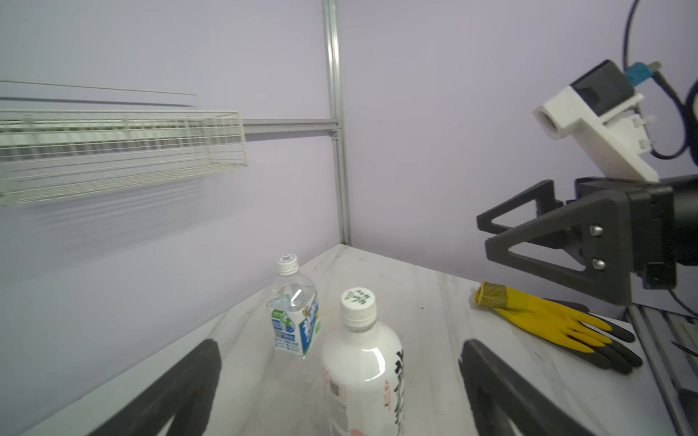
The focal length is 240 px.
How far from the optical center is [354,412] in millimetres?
198

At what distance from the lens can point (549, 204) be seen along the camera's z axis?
0.25 m

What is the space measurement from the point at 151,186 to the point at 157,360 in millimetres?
302

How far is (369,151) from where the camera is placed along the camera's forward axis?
0.79 m

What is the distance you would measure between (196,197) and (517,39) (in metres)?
0.74

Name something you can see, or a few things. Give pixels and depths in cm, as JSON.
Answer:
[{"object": "basket", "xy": [120, 150], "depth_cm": 40.6}]

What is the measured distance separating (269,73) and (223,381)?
62.3 cm

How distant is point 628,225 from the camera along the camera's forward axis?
14.5cm

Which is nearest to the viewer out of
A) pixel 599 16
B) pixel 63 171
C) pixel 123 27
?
pixel 63 171

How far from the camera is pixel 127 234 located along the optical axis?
1.447 feet

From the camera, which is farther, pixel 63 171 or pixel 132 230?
pixel 132 230

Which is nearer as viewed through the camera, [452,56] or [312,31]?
[452,56]

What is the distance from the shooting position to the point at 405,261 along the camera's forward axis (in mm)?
812

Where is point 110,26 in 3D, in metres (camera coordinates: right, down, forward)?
(-0.365, -0.276, 0.383)

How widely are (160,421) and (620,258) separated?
23.2 centimetres

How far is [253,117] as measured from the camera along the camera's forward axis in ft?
1.93

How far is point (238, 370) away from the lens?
1.389 ft

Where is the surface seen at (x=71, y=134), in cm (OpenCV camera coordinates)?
(-39.4, -10.9, 35.4)
